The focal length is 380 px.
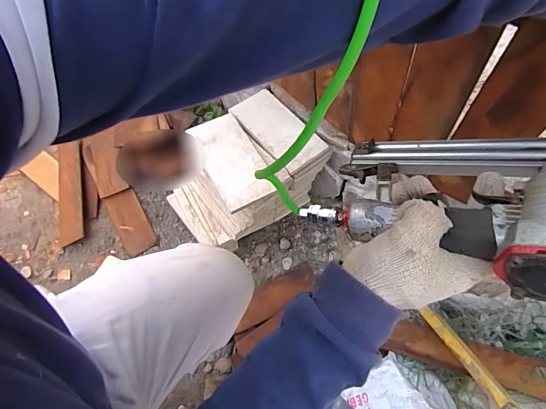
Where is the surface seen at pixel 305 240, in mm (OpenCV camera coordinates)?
(76, 84, 885)

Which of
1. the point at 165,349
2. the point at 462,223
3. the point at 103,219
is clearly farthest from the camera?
the point at 103,219

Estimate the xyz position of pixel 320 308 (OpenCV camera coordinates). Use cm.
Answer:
(4.2, 9.1, 33.1)

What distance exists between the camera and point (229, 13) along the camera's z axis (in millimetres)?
182

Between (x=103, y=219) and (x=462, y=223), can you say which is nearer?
(x=462, y=223)

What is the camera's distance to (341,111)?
2.139 ft

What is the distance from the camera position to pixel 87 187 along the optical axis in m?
0.97

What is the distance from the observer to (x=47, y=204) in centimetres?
97.8

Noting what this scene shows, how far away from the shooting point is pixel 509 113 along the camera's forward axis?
1.350 ft

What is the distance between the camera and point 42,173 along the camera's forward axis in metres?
1.02

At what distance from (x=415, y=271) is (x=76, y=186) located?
0.92m

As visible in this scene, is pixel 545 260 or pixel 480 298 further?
pixel 480 298

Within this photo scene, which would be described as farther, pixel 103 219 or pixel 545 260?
pixel 103 219

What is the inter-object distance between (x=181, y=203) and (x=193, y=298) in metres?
0.43

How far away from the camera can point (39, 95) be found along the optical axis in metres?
0.18

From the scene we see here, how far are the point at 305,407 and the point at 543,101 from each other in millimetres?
370

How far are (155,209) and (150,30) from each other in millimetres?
814

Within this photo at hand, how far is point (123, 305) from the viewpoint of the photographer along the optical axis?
1.569 feet

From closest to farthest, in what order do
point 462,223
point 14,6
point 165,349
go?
point 14,6, point 462,223, point 165,349

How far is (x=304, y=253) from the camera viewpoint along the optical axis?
87.5 cm

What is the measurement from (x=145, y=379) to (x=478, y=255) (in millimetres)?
400

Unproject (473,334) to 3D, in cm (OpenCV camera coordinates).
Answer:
(41.8, 27.0, 78.7)

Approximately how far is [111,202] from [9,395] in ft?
2.67
